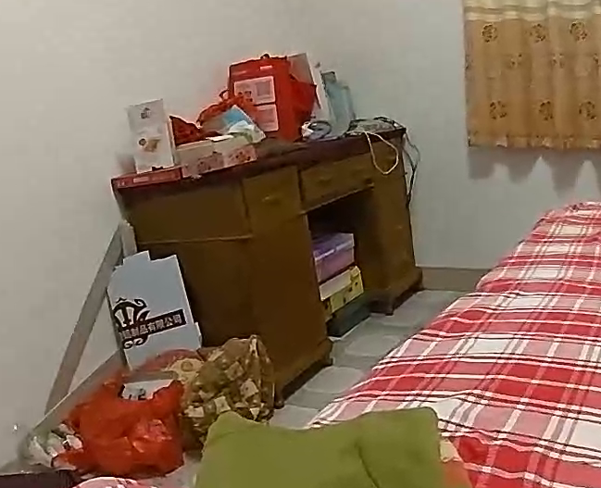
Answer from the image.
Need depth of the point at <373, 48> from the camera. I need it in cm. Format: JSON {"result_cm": 252.2}
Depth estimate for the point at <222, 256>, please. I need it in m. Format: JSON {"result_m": 1.805}
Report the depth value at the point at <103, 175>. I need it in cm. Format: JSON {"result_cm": 181.4}
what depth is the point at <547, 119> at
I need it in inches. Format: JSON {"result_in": 83.2}
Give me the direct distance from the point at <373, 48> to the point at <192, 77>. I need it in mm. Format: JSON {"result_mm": 876}
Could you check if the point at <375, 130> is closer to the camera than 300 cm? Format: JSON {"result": true}
